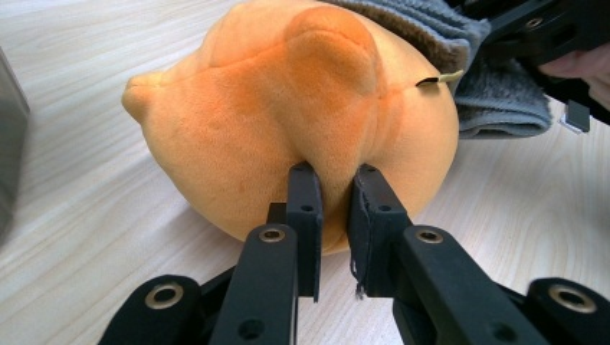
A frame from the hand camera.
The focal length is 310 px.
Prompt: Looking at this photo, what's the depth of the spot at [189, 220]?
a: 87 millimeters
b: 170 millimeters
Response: b

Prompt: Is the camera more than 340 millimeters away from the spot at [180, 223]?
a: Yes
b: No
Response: b

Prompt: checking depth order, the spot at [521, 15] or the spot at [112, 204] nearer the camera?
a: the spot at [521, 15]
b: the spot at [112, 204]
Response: a

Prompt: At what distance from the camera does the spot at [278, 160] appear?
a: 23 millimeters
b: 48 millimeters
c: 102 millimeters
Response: c

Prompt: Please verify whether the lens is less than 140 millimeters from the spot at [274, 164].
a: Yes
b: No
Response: a

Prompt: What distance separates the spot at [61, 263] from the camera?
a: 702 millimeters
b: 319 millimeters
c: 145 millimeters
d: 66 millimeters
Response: c

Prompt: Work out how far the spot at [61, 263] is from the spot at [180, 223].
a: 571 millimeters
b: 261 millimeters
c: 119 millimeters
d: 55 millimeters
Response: d

